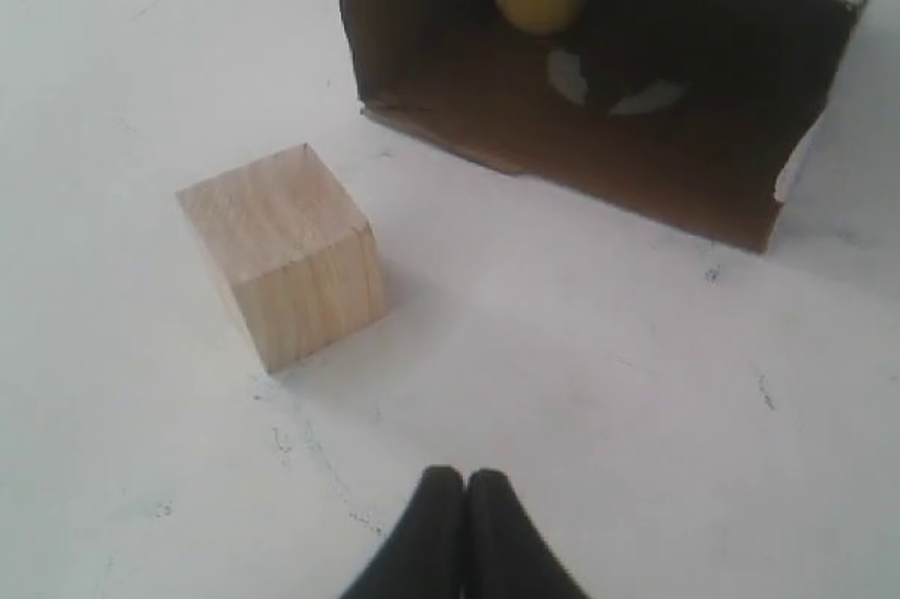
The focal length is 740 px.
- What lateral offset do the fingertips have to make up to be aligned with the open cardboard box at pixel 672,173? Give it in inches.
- Best guess: 4.5 inches to the right.
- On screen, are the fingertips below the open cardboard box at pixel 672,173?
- Yes.
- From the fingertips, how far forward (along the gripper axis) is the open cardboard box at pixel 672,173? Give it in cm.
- Close to 30.1 centimetres.
